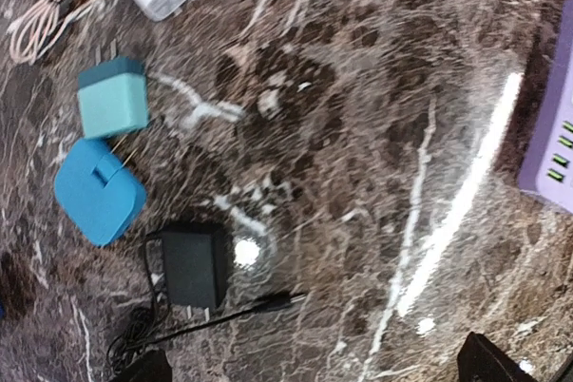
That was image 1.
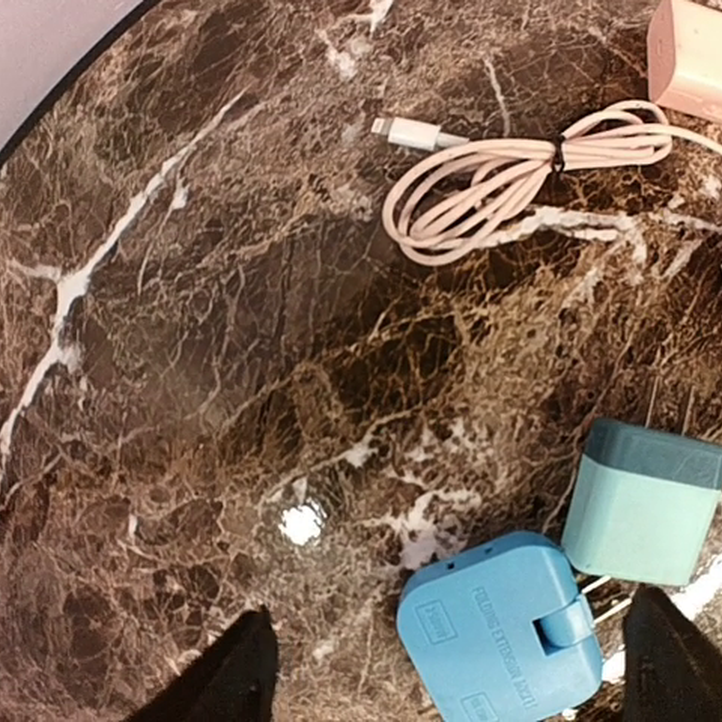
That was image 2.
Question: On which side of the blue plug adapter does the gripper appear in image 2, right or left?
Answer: Left.

